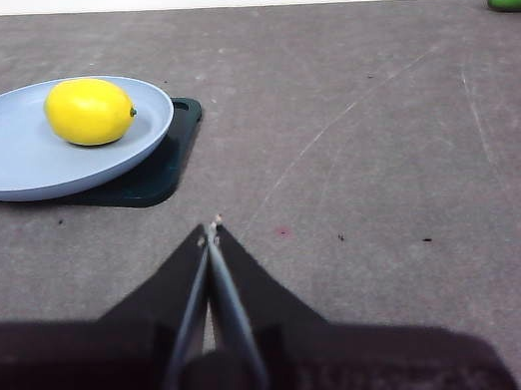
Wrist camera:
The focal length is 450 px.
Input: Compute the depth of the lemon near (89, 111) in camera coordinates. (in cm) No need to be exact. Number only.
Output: 36
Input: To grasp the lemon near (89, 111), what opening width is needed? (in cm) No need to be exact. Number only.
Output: 7
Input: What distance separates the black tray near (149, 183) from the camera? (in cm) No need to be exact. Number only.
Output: 35
